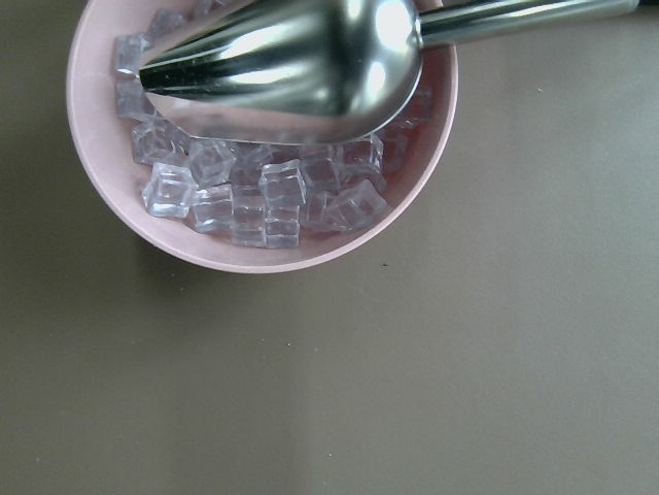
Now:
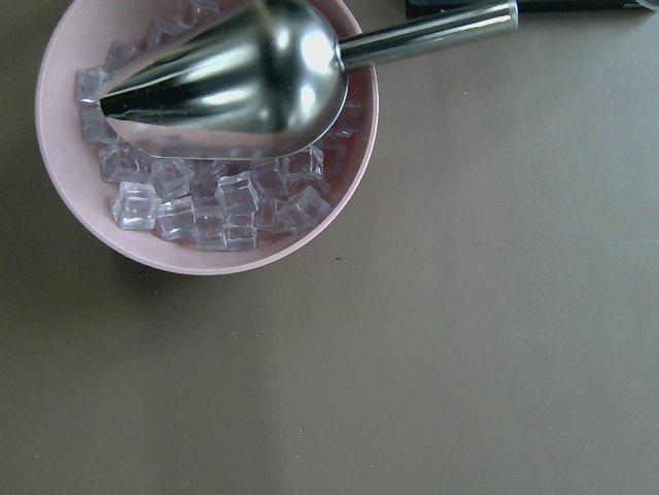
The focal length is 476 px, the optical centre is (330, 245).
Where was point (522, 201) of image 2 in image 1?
[598, 215]
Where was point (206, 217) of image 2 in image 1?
[246, 207]
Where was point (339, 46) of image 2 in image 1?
[419, 19]
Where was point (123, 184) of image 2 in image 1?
[156, 165]
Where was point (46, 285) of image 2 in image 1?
[65, 272]
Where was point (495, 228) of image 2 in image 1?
[565, 243]
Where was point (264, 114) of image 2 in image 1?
[323, 94]
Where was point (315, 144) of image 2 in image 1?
[376, 133]
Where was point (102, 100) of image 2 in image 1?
[142, 71]
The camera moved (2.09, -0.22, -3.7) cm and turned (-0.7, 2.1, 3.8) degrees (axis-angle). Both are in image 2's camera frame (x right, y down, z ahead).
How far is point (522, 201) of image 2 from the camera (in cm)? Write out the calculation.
Same point in image 1: (598, 215)
Lens distortion: small
With the camera's turn undone = (598, 215) rotated by (0.7, -2.1, -3.8) degrees = (573, 193)
Disparity in x = 573 − 522 = 51 px
Pixels from centre = 573 − 330 = 243 px
Depth = (focal length × move right − pixels from centre × move ahead) / disparity = (476 × 2.09 − 243 × (-3.7)) / 51 = (994.84 − (-899.1)) / 51 = 1893.94 / 51 = 37.1 cm
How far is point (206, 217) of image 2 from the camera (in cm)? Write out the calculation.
Same point in image 1: (246, 207)
Lens distortion: small
With the camera's turn undone = (246, 207) rotated by (0.7, -2.1, -3.8) degrees = (225, 207)
Disparity in x = 225 − 206 = 19 px
Pixels from centre = 225 − 330 = -105 px
Depth = (focal length × move right − pixels from centre × move ahead) / disparity = (476 × 2.09 − (-105) × (-3.7)) / 19 = (994.84 − 388.5) / 19 = 606.34 / 19 = 31.9 cm
